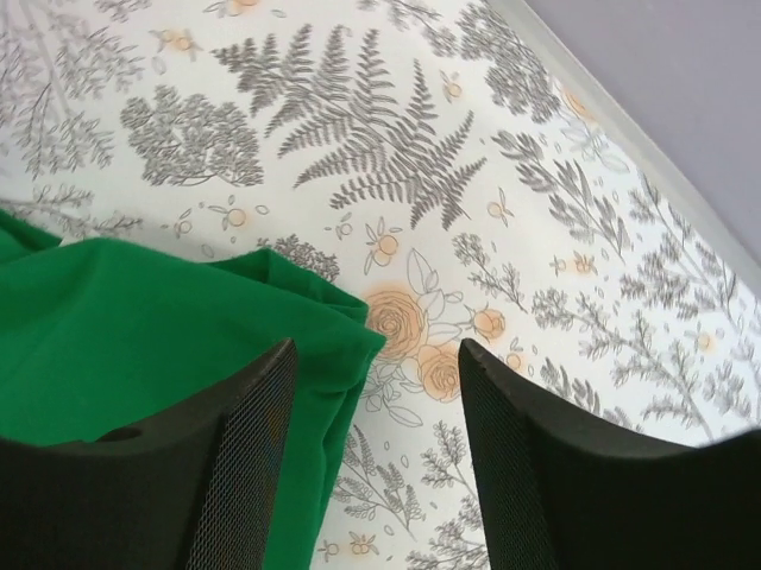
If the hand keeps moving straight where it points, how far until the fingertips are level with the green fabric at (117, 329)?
3.0 centimetres.
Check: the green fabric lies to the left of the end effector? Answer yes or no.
Yes.
